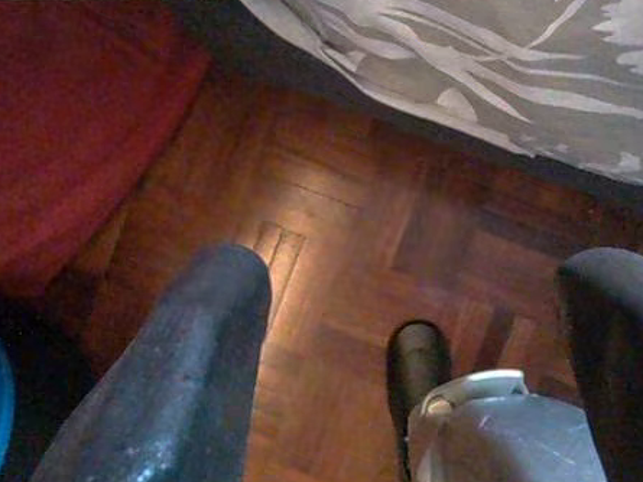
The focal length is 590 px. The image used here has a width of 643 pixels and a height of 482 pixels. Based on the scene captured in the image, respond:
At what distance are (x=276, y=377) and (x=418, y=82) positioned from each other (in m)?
0.39

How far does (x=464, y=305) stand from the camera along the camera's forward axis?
0.63m

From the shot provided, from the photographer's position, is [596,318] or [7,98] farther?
[7,98]

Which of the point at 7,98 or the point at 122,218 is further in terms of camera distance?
the point at 122,218

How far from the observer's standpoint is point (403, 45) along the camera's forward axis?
13.47 inches

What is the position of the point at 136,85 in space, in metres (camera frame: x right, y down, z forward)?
(-0.173, -0.145, 0.560)

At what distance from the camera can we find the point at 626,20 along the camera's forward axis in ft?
0.82

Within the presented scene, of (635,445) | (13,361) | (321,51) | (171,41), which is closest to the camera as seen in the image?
(635,445)

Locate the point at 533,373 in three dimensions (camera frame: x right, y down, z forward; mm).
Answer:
(231, 145, 618)

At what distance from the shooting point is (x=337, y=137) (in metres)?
0.64

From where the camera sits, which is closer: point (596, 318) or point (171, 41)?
point (596, 318)

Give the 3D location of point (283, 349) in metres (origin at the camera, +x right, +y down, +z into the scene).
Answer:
(-0.042, 0.122, 0.651)

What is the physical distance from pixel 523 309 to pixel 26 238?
1.640 ft

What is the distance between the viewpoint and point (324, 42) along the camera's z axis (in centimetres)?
39.1

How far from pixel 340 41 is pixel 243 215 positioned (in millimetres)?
317

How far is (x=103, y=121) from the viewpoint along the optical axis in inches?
21.62

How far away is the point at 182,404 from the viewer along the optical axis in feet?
0.20

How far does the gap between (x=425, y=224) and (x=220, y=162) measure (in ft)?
0.78

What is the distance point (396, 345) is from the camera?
2.052ft

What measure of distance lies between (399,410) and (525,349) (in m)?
0.15

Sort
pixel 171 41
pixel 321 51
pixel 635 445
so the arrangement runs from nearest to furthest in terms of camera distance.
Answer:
1. pixel 635 445
2. pixel 321 51
3. pixel 171 41

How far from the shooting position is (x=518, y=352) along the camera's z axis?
62.1 cm

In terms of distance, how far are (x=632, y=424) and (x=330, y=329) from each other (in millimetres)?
579
